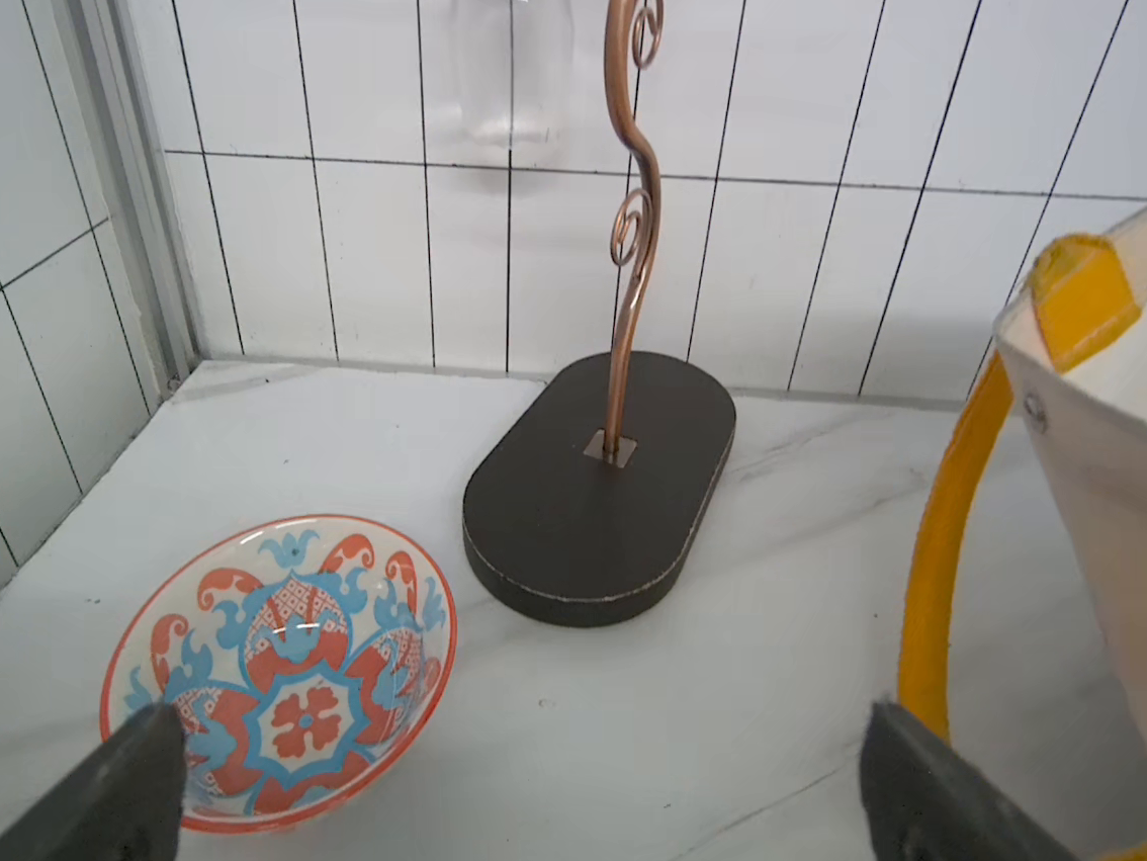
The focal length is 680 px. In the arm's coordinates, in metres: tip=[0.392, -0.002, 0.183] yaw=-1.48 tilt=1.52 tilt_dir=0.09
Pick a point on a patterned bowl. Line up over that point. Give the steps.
Patterned bowl: pixel (282, 677)
Going straight down, the gripper lands: below the image
Offset right in the image ≈ -0.086 m
Offset up in the image ≈ 0.119 m
Image right, in the arm's axes = (cos(yaw), sin(yaw)) = (cos(-1.48), sin(-1.48)) = (0.091, -0.996)
Image up, in the arm's axes = (-sin(yaw), cos(yaw)) = (0.996, 0.091)
Move = offset right × image right + offset up × image up = -0.086 × (0.091, -0.996) + 0.119 × (0.996, 0.091) = (0.111, 0.096) m
Goal = tip + move = (0.392, -0.002) + (0.111, 0.096) = (0.503, 0.094) m
Length of the move = √(0.111² + 0.096²) = 0.147 m
Lined up before moving (within 0.02 m)? 0.147 ≥ 0.02, so no
